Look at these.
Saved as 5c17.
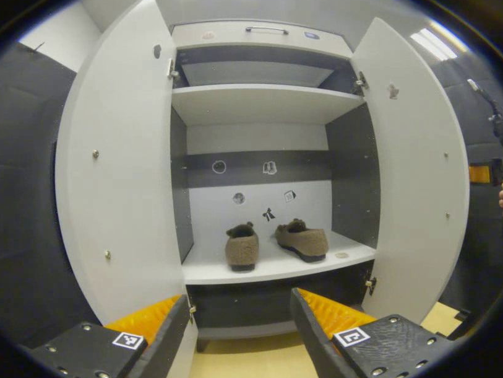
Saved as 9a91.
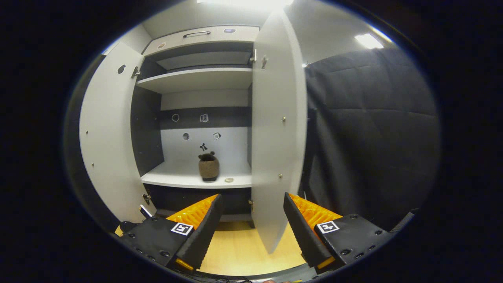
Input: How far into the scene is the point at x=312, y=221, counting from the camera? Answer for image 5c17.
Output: The point at x=312, y=221 sits about 0.687 metres away.
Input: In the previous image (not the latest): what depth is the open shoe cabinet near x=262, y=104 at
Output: About 0.491 metres.
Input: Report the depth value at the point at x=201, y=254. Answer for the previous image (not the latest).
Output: The depth is 0.528 metres.
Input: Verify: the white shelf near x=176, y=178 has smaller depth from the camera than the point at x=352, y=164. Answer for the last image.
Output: yes
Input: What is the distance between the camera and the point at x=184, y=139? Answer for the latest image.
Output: Somewhere near 0.607 metres.
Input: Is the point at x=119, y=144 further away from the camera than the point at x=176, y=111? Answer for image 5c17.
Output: no
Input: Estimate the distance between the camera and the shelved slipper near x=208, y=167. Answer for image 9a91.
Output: Around 0.408 metres.
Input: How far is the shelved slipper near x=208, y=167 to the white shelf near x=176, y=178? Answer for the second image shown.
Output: It's about 0.147 metres.
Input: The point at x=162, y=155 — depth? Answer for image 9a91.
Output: The camera is 0.574 metres from the point at x=162, y=155.
